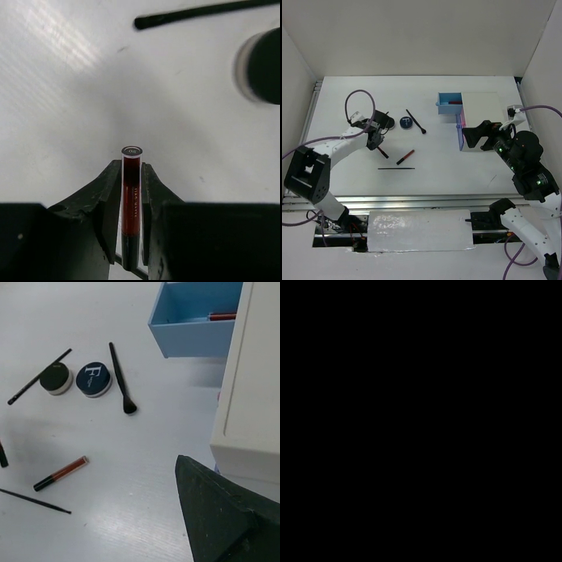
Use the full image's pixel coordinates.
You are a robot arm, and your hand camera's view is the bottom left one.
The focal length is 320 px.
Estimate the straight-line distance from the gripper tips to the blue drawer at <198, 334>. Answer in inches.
11.6
